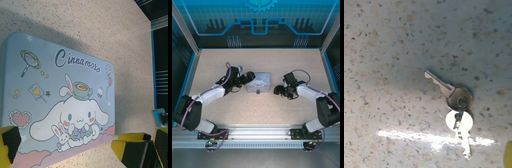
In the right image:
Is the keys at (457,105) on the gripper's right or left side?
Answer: Right
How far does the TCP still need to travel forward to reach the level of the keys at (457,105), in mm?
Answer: About 25 mm
